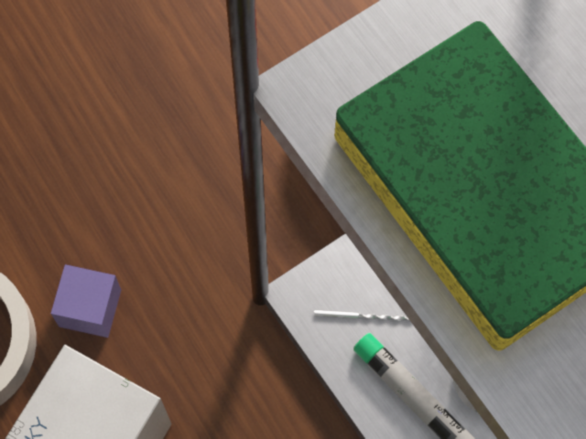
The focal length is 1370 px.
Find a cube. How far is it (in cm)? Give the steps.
Pixel: (86, 301)
Endpoints: (79, 330), (92, 271)
Span in the image = sqrt((92 - 79)^2 + (330 - 271)^2) = 60 px
Real span ≈ 3.9 cm
Depth = focal length * real span / span in the image = 1370 * 3.9 / 60 = 89.0 cm
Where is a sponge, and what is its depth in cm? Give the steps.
Pixel: (477, 179)
Endpoints: (403, 67), (577, 298)
Span in the image = sqrt((577 - 403)^2 + (298 - 67)^2) = 289 px
Real span ≈ 11.2 cm
Depth = focal length * real span / span in the image = 1370 * 11.2 / 289 = 53.1 cm
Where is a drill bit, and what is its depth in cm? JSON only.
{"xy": [357, 315], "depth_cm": 84.1}
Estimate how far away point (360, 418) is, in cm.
82.4
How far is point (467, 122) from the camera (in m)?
0.530
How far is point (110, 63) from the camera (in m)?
0.919
